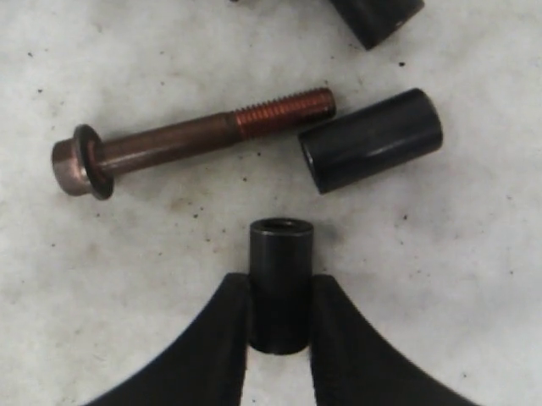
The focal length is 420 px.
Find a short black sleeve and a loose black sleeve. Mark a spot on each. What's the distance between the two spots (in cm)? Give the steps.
Short black sleeve: pixel (281, 244), depth ≈ 10.4 cm
Loose black sleeve: pixel (373, 140), depth ≈ 10.5 cm
Offset across the image ≈ 3.4 cm
Depth offset = 10.5 - 10.4 = 0.1 cm
Total distance = √(offset across the image² + depth offset²) = √(3.4² + 0.1²) = 3.4 cm
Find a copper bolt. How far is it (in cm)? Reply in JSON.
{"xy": [190, 142], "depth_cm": 11.0}
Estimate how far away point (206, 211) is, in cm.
12.4
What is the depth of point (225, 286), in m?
0.104
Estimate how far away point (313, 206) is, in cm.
12.4
